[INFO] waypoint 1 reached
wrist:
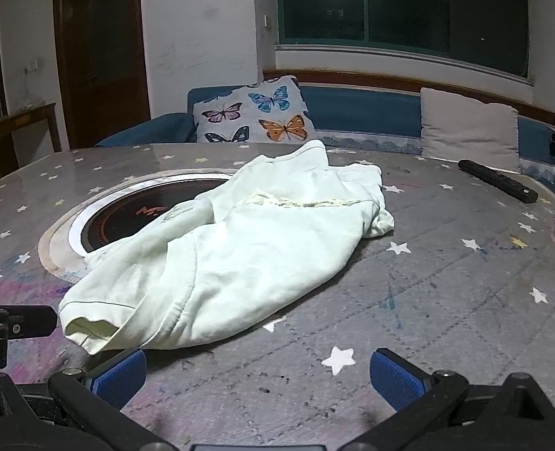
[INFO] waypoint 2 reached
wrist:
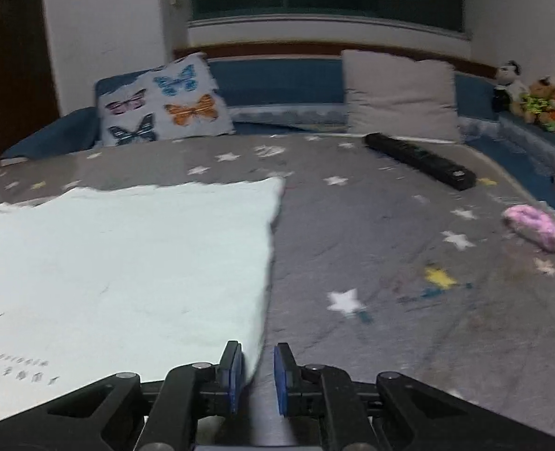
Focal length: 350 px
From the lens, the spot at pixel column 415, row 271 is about 0.8 feet away.
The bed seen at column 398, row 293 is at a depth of 0.7 feet.
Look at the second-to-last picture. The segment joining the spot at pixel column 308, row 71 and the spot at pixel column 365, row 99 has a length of 2.1 feet.
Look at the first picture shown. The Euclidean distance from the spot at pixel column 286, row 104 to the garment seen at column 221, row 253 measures 5.4 feet.
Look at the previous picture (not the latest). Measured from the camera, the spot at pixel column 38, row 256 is 1.0 feet away.
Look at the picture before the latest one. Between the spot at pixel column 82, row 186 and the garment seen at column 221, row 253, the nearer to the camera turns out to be the garment seen at column 221, row 253.
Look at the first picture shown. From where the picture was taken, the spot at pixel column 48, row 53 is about 7.1 feet away.
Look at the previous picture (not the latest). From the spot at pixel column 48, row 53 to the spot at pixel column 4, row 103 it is 2.7 feet.
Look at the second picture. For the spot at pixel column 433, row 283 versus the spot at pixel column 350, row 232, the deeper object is the spot at pixel column 350, row 232.
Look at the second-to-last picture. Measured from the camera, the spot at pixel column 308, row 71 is 7.4 feet away.
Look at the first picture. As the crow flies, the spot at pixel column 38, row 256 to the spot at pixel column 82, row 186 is 0.8 feet.
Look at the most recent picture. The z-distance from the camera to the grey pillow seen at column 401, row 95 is 5.1 feet.
